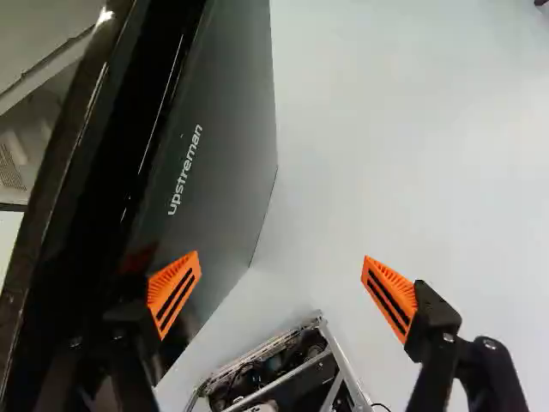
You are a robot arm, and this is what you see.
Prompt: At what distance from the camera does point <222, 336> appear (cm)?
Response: ~84.1 cm.

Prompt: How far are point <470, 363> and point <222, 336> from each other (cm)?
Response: ~92.4 cm.

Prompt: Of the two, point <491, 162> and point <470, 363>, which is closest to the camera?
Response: Point <470, 363>.

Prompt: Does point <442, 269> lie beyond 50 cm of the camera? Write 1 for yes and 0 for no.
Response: 1

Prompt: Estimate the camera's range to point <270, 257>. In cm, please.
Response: ~87.4 cm.

